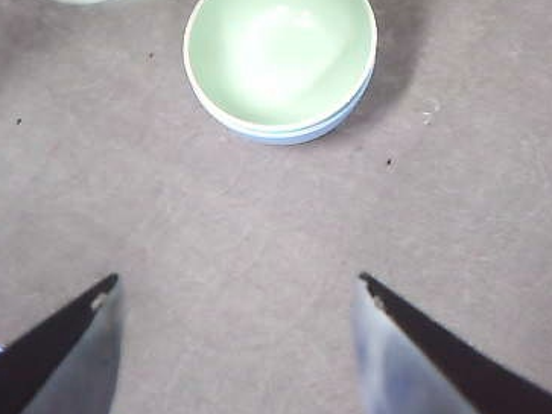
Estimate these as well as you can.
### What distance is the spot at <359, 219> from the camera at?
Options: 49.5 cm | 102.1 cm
49.5 cm

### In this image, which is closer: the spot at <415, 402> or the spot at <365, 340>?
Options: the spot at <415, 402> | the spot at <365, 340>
the spot at <415, 402>

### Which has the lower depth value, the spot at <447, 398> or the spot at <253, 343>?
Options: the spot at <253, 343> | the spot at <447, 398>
the spot at <447, 398>

